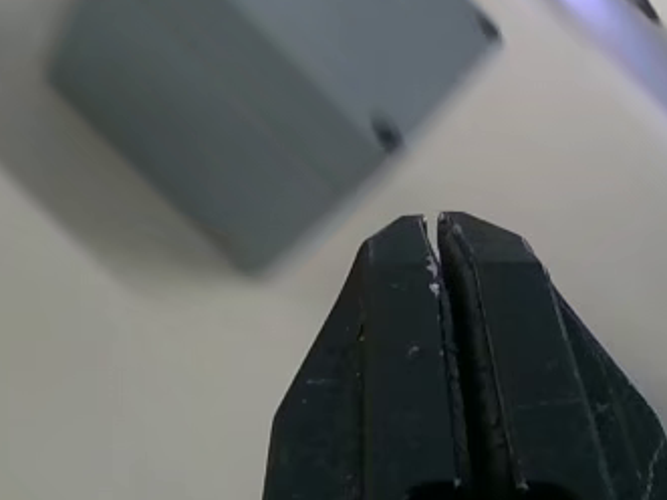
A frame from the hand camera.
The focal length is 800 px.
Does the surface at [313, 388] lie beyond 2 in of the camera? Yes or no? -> yes
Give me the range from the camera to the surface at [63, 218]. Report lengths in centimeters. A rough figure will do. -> It's roughly 16 cm from the lens.
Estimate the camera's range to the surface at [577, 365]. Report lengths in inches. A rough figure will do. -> 3 in or so.
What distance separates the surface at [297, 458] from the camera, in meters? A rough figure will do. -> Around 0.06 m.
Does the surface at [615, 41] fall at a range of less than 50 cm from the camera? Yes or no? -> yes
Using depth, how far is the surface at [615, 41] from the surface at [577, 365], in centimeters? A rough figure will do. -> Looks like 31 cm.
